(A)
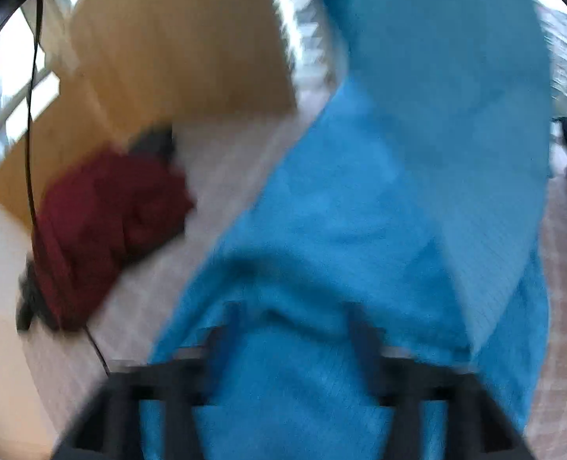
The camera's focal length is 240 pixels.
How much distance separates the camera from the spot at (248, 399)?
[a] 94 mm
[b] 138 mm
b
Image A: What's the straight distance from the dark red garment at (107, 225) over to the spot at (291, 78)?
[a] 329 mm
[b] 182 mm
a
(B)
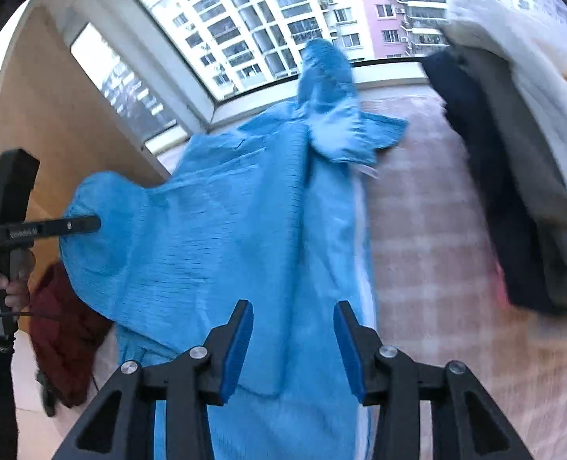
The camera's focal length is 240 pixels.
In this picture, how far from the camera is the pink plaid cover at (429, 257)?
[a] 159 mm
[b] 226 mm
a
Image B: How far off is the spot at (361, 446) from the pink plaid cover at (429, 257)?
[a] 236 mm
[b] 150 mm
b
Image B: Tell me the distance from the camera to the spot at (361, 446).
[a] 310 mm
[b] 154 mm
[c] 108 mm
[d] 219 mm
c
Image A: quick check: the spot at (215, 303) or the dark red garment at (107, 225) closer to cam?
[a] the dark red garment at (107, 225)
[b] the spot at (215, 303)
b
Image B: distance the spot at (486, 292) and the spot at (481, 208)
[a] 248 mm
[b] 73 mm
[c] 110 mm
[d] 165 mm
b
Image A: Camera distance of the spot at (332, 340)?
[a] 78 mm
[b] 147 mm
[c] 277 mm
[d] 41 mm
b
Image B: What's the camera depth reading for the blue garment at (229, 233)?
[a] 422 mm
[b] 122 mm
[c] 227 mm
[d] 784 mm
c
